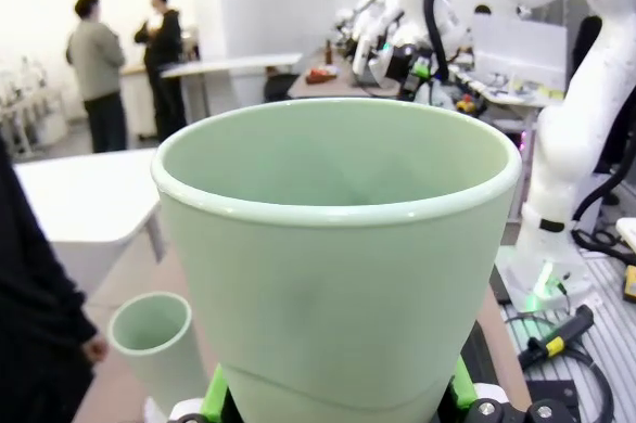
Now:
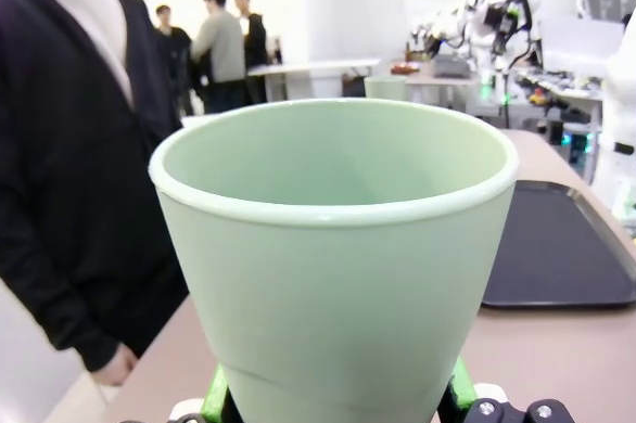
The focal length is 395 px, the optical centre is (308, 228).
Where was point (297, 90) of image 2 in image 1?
[217, 91]
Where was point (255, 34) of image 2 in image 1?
[168, 32]
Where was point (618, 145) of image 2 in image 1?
[545, 222]
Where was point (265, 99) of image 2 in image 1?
[181, 101]
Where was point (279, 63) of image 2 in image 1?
[197, 60]
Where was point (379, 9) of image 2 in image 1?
out of view
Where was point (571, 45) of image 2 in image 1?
[506, 46]
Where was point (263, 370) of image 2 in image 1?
on the gripper
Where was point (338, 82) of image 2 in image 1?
[260, 82]
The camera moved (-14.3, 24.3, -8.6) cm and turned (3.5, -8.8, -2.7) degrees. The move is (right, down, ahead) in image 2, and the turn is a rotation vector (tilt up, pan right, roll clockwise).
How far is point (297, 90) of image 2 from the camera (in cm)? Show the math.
Same point in image 1: (217, 91)
Lens distortion: too large to triangulate
Depth by eye ≈ 352.8 cm
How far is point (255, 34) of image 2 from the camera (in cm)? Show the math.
Same point in image 1: (168, 32)
Lens distortion: too large to triangulate
Depth by eye ≈ 326.0 cm
